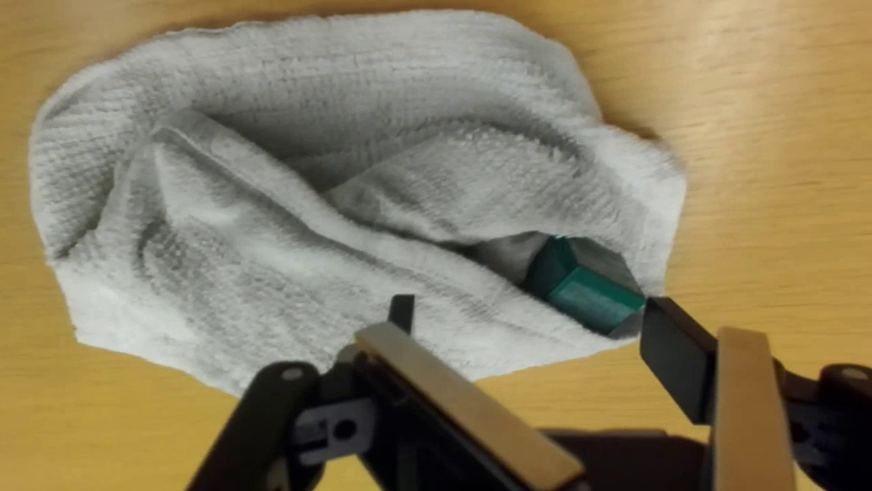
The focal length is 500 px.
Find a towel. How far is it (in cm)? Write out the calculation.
Location: (298, 168)
Endpoints: (35, 221), (685, 179)
Size in pixels = √((685 - 35)² + (221 - 179)²) = 651 px
Actual size ≈ 28.3 cm
Distance = focal length × actual size / size in pixels = 500 × 28.3 / 651 = 21.7 cm
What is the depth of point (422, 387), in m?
0.097
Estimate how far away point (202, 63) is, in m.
0.200
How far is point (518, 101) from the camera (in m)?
0.197
